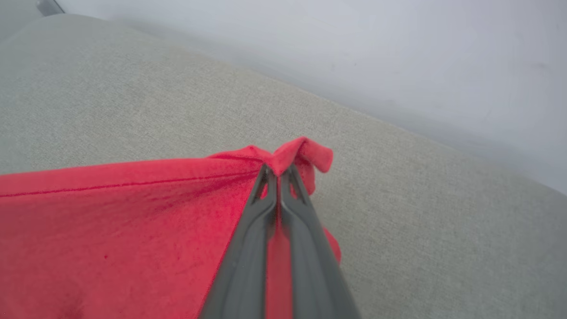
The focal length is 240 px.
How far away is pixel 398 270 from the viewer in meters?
0.243

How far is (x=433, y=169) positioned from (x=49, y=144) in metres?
0.509

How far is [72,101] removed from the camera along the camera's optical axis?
332 mm

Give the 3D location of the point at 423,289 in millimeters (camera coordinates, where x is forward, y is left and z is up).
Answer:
(236, -140, -130)

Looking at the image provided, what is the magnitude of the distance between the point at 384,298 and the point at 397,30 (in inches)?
14.02

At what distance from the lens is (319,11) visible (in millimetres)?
378

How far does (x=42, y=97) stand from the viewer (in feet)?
1.101

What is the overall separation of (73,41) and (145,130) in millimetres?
292

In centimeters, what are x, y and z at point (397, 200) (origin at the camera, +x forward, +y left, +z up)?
(27.7, -13.3, -4.8)

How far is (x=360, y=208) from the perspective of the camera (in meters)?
0.270

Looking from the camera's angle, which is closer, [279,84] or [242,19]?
[279,84]

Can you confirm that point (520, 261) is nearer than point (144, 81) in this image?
Yes

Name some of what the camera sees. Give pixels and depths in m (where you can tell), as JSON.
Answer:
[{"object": "grey cushion", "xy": [426, 234], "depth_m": 0.261}, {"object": "garment", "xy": [94, 234]}]

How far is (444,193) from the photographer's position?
28.6 centimetres

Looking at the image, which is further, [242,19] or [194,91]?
[242,19]

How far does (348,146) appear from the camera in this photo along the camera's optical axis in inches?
12.26

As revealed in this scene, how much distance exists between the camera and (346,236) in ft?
0.839

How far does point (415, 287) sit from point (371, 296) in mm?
46
